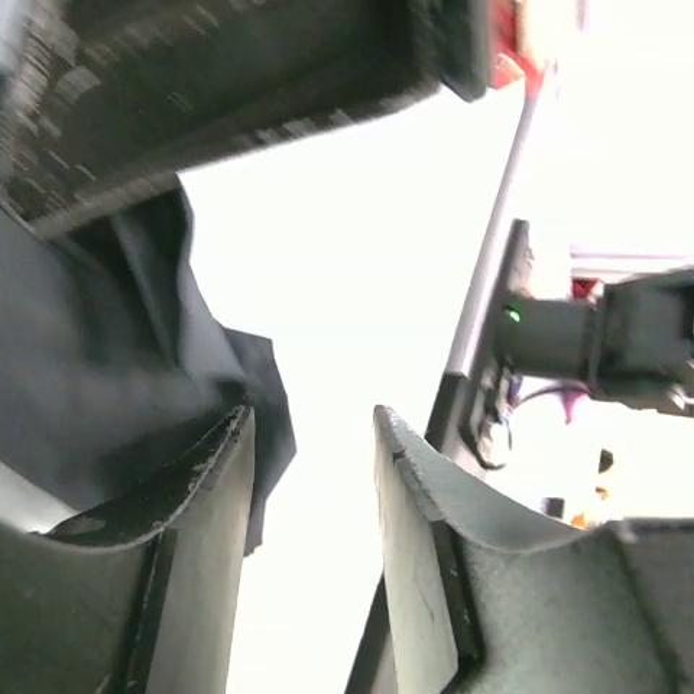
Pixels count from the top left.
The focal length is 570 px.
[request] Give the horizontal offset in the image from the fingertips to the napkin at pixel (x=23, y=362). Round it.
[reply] Left: 2 in.
